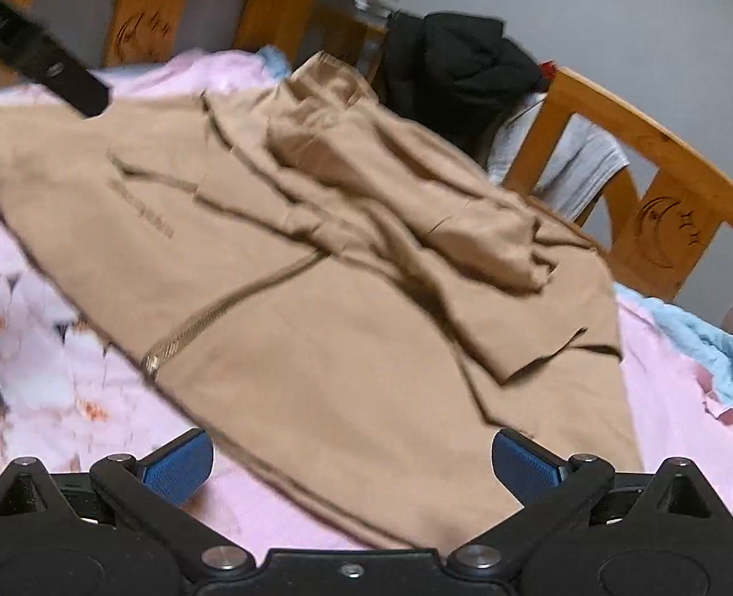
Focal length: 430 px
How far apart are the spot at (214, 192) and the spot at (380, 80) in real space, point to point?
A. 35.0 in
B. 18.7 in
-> A
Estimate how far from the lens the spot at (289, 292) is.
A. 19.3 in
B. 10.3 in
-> B
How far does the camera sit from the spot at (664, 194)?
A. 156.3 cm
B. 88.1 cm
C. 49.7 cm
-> C
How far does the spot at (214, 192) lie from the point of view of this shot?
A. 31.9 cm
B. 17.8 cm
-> A
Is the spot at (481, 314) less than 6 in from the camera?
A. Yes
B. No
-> B
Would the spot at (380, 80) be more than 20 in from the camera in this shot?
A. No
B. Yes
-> B
